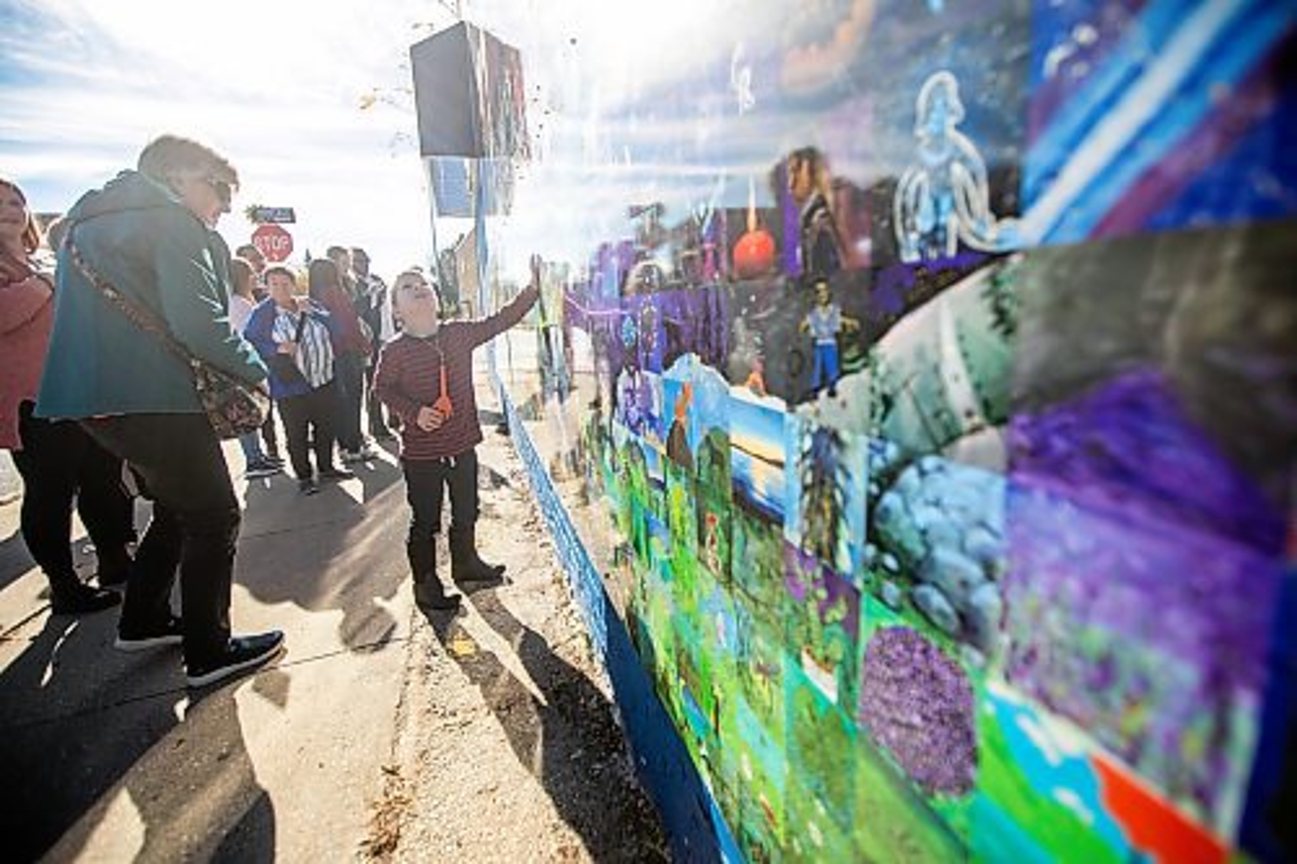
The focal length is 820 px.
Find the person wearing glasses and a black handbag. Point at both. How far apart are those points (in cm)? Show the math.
Person wearing glasses: at (162, 390), depth ≈ 231.8 cm
Black handbag: at (208, 380), depth ≈ 239.7 cm
Offset in the image plane ≈ 9.5 cm
Depth offset = 239.7 - 231.8 = 7.9 cm
Straight-line distance = sqrt(offset in the image plane^2 + depth offset^2) = sqrt(9.5^2 + 7.9^2) = 12.4 cm
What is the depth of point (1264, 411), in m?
0.715
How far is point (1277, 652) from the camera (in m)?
0.720
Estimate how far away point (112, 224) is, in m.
2.231
